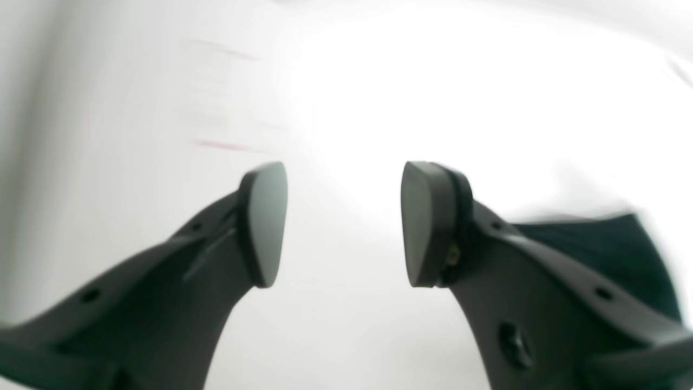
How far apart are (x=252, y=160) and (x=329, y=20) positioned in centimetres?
30.0

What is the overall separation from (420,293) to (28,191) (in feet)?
1.526

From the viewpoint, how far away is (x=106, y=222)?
31.6cm

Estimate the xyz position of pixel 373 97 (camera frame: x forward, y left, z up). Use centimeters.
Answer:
(44.0, -3.3, 15.0)

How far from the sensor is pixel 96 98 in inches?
15.38

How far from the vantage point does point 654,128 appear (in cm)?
47.0

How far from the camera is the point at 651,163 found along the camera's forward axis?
0.438 metres

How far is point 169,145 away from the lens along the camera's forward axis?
0.372 meters

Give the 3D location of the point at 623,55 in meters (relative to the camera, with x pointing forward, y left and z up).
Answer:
(0.542, -0.509, 0.267)

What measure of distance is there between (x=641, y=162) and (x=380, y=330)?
0.466 metres

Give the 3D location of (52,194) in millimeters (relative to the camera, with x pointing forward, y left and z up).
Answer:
(330, 341, 4)

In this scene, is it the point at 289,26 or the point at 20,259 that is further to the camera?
the point at 289,26

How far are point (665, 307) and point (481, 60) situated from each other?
1.391 feet

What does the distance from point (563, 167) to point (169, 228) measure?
1.712 ft

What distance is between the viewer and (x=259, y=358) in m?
0.284

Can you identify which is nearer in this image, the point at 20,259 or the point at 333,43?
the point at 20,259

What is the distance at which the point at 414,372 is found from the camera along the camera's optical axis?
29.3 cm

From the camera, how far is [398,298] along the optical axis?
1.059 ft

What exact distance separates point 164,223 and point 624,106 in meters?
0.705

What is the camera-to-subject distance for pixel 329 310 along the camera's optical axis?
1.021 ft

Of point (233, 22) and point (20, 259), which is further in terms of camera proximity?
point (233, 22)
